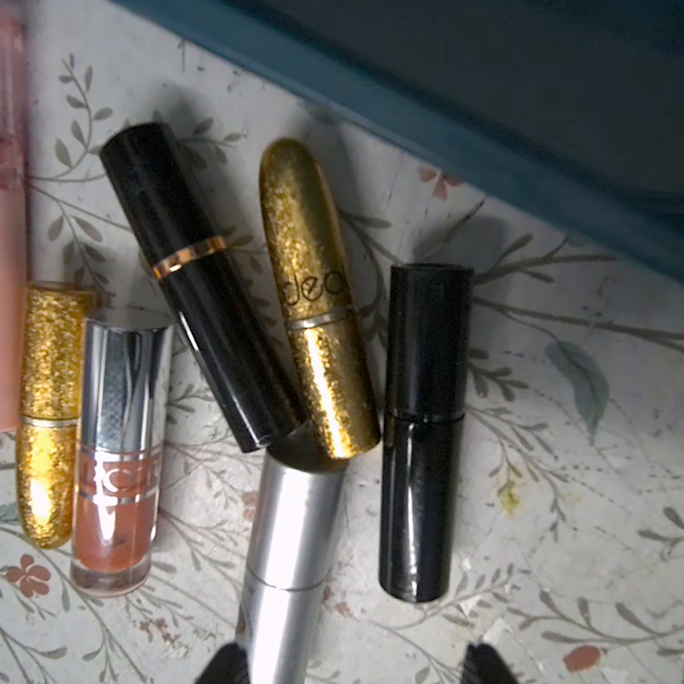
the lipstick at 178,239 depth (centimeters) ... 13
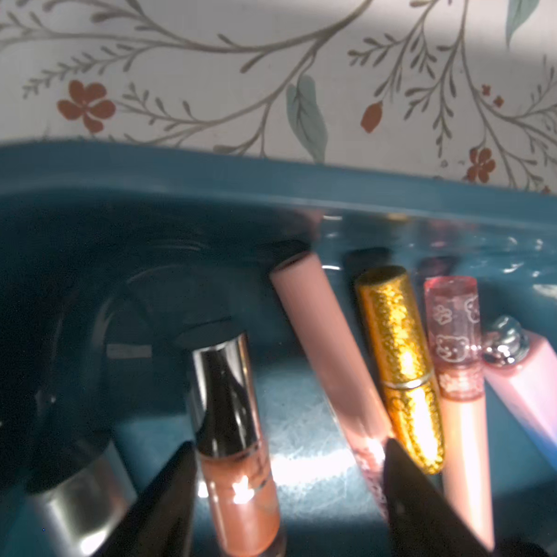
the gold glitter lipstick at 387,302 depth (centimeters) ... 10
